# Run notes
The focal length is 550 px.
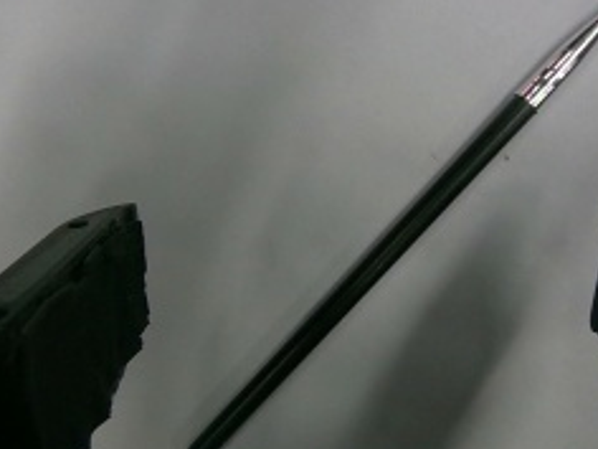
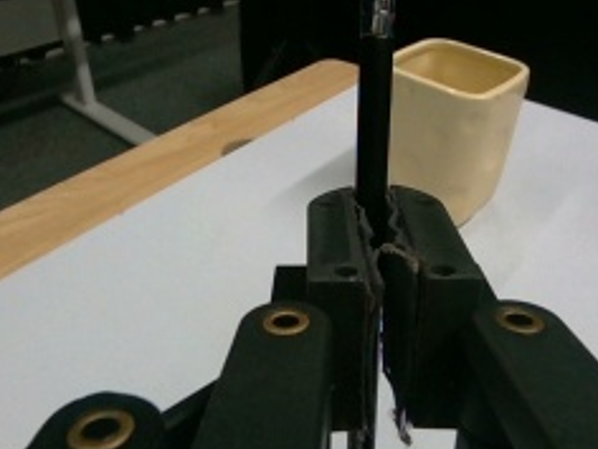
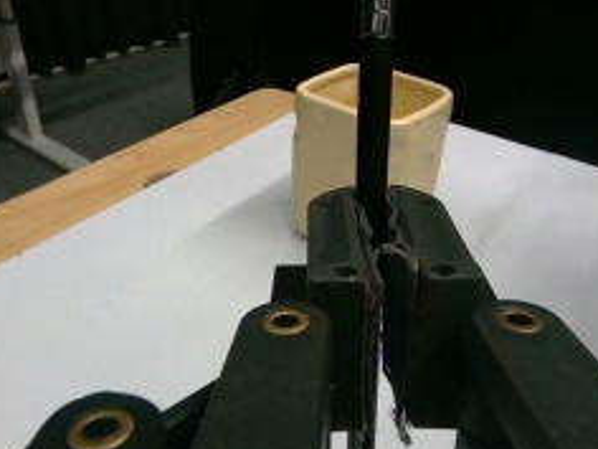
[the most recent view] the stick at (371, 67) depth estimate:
10 centimetres
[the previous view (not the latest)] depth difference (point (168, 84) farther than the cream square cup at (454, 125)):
172 centimetres
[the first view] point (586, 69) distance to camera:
12 centimetres
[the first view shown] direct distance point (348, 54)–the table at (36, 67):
8 centimetres
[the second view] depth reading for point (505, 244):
39 centimetres
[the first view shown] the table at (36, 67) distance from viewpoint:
13 centimetres
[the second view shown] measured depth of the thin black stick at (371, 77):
10 centimetres
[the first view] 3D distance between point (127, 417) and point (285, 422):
4 centimetres
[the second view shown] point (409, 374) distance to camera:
8 centimetres
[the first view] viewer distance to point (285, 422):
13 centimetres
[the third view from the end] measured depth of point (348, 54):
12 centimetres
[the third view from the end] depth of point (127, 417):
14 centimetres
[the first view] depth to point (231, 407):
14 centimetres
